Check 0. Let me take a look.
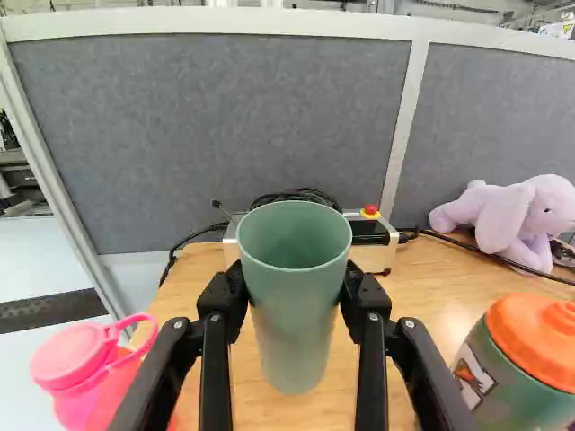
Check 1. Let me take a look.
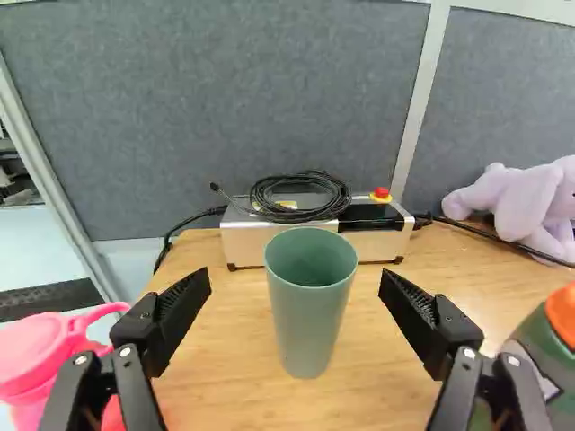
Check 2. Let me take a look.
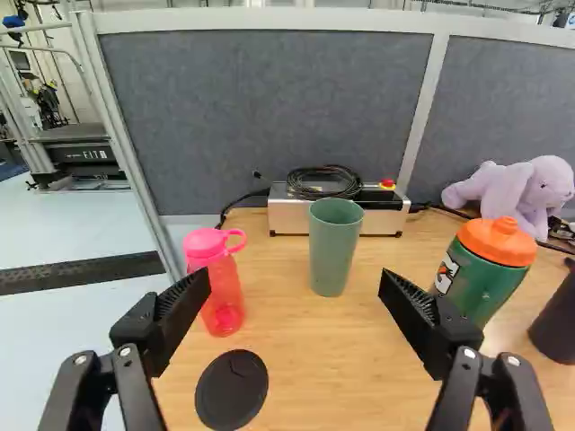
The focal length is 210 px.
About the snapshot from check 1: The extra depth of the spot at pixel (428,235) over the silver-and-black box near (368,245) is 11.4 centimetres.
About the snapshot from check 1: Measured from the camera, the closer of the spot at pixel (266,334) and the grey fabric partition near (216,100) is the spot at pixel (266,334).
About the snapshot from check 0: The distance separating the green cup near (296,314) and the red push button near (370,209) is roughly 40.0 centimetres.
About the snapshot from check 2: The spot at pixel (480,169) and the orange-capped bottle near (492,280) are 58.2 centimetres apart.
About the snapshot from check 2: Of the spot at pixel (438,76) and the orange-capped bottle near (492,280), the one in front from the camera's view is the orange-capped bottle near (492,280).
